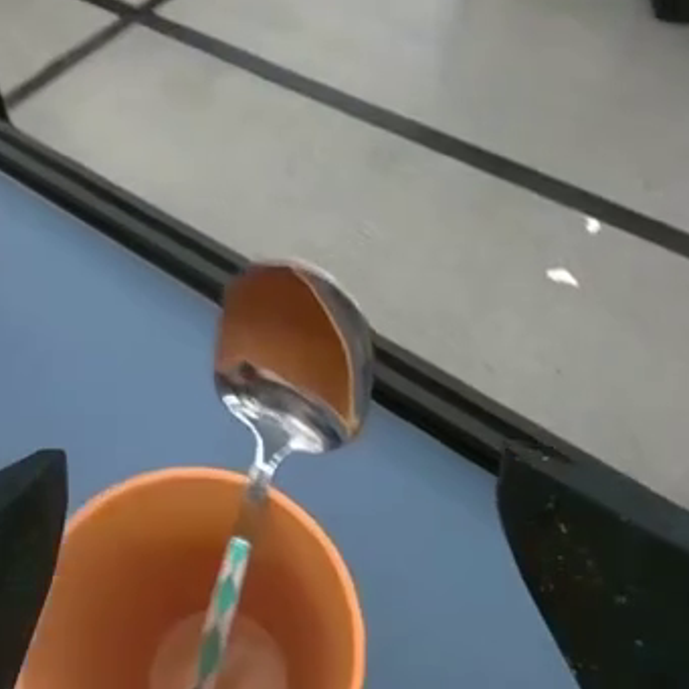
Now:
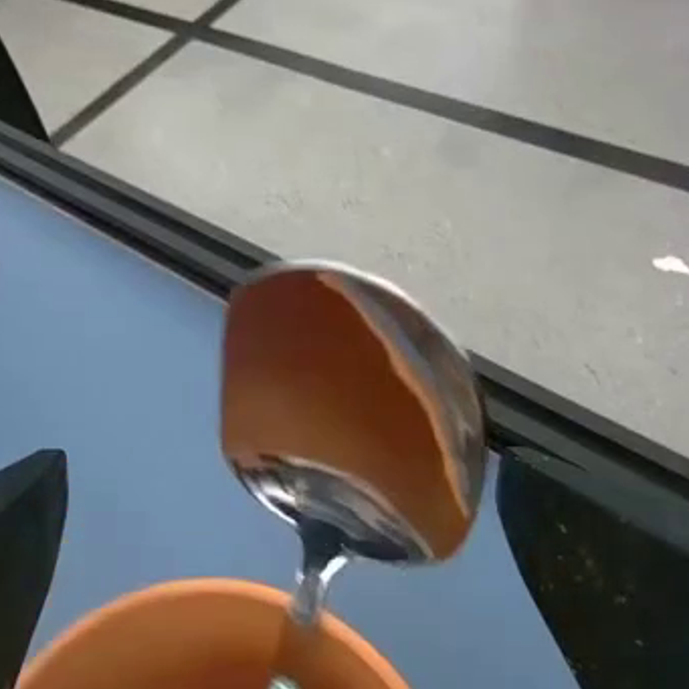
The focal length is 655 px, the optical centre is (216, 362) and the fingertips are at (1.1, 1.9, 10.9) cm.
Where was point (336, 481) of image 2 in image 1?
[287, 396]
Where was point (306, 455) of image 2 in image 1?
[270, 368]
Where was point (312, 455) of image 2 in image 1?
[273, 369]
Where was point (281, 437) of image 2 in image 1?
[257, 358]
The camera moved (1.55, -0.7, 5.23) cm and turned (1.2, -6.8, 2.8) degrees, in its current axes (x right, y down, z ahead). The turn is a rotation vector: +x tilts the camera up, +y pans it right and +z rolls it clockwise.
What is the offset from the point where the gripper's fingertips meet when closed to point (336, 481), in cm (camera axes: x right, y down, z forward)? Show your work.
In image 1: (287, 396)
Lens distortion: small
With the camera's turn undone = (287, 396) rotated by (-1.2, 6.8, -2.8) degrees = (369, 405)
Parallax in y = 405 - 481 = -76 px
Pixels from centre = 405 - 362 = 43 px
Depth = (focal length * move down - pixels from centre * move ahead) / parallax = (655 * (-0.7) - 43 * 5.23) / (-76) = (-458.5 - 224.89) / (-76) = -683.39 / (-76) = 9.0 cm
Right of the camera = (x - centre x) * depth / focal length = (336 - 216) * 9.0 / 655 = 1.6 cm
Down from the camera = (y - centre y) * depth / focal length = (481 - 362) * 9.0 / 655 = 1.6 cm
Offset = (right, down, depth) - fingertips = (1.6, 1.6, 9.0) - (1.1, 1.9, 10.9) = (0.5, -0.3, -1.9) cm
If I closed now, would that point be between the fingertips? yes
